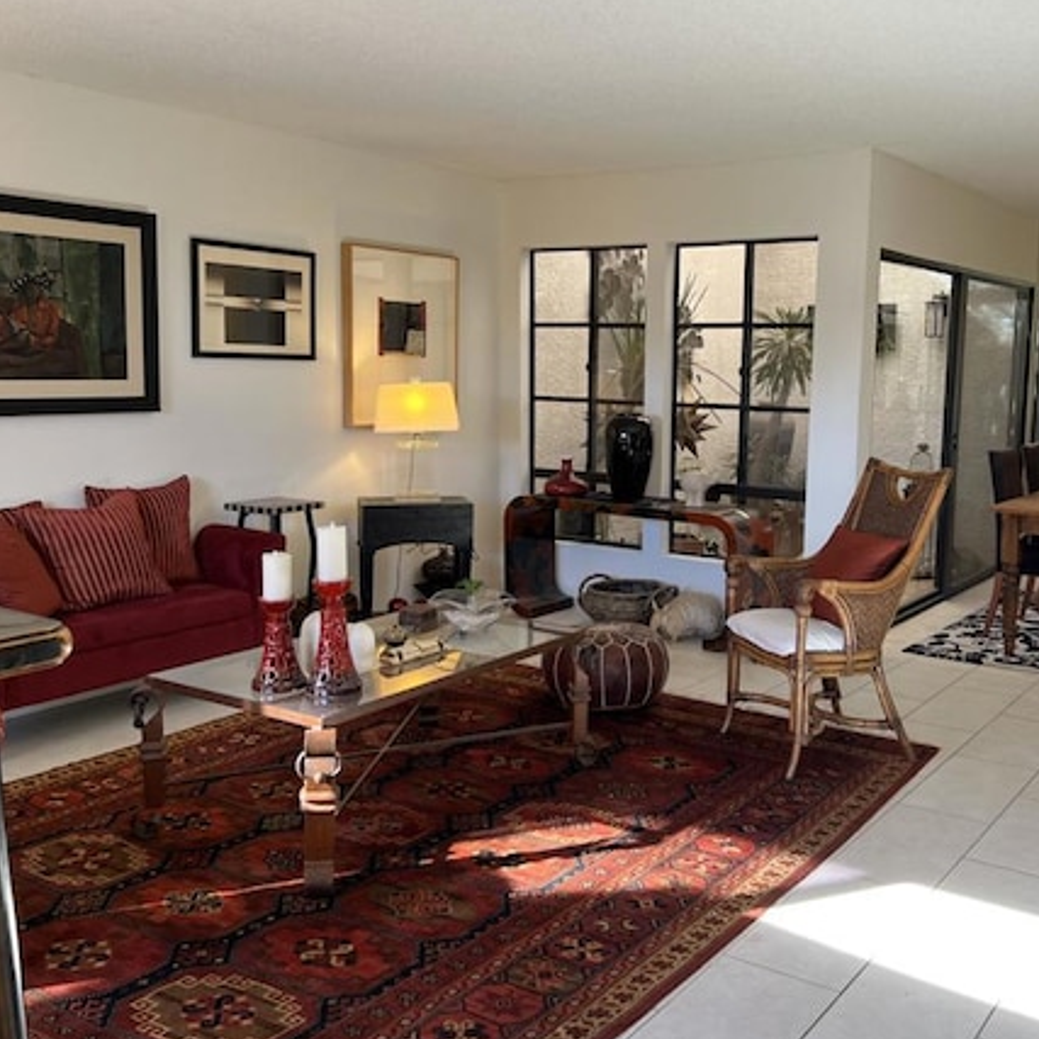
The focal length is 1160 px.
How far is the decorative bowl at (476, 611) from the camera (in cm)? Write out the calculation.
Endpoints: (432, 604), (510, 606)
True span ≈ 27.2 cm
Apparent span = √((510 - 432)² + (606 - 604)²) = 78 px
Distance = focal length × true span / apparent span = 1160 × 27.2 / 78 = 404.5 cm
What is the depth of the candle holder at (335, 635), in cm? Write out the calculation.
Endpoints: (336, 580), (336, 702)
True span ≈ 34.0 cm
Apparent span = 702 - 580 = 122 px
Distance = focal length × true span / apparent span = 1160 × 34.0 / 122 = 323.3 cm
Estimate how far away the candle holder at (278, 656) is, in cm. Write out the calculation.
Endpoints: (278, 601), (277, 698)
True span ≈ 27.1 cm
Apparent span = √((278 - 277)² + (698 - 601)²) = 97 px
Distance = focal length × true span / apparent span = 1160 × 27.1 / 97 = 324.1 cm
